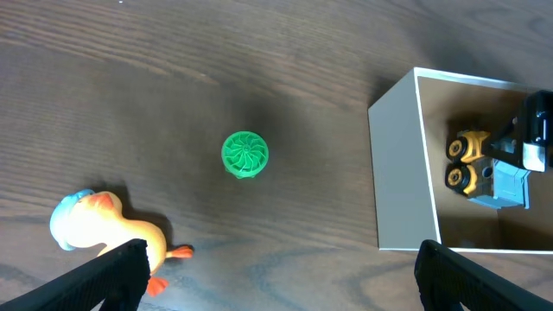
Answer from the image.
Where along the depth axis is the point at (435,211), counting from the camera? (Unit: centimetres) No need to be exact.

25

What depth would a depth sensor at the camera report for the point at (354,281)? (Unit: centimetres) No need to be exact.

32

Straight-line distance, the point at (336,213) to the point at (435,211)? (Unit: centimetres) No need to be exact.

12

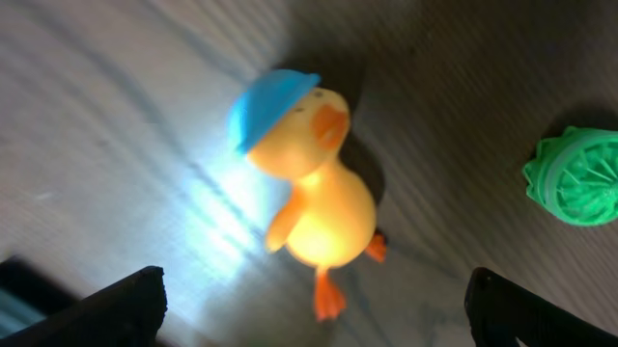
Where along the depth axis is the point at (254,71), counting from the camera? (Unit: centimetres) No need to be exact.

17

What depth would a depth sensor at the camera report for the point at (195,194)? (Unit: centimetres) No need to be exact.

19

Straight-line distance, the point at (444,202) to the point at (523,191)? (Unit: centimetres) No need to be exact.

5

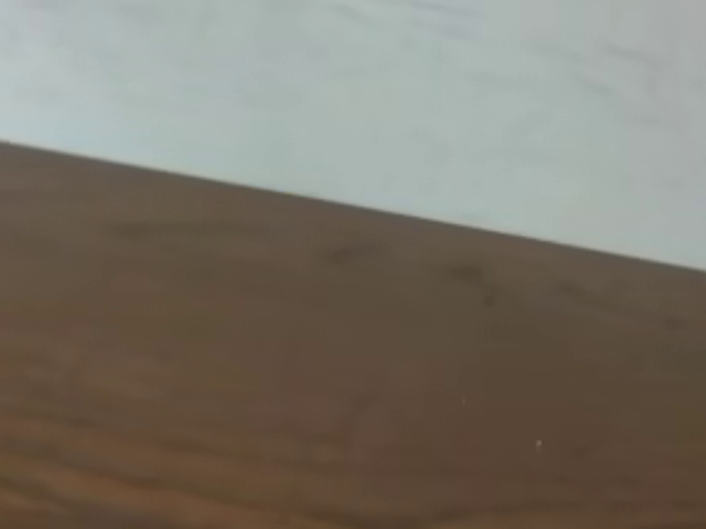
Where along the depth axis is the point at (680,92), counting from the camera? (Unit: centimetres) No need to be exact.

57

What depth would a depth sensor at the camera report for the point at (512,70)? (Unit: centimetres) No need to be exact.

57

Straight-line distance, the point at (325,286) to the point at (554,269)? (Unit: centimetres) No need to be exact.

19

